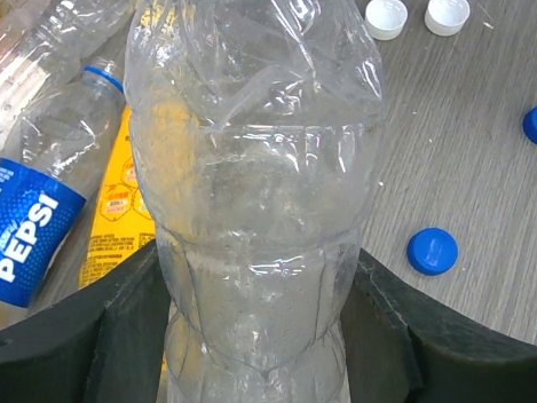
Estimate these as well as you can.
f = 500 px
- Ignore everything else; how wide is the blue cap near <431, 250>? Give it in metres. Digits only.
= 0.030
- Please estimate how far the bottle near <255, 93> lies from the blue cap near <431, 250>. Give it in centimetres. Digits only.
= 25.6
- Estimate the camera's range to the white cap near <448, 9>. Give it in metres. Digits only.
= 0.372
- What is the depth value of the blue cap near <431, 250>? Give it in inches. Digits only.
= 12.5
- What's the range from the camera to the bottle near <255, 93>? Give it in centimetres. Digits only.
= 9.3
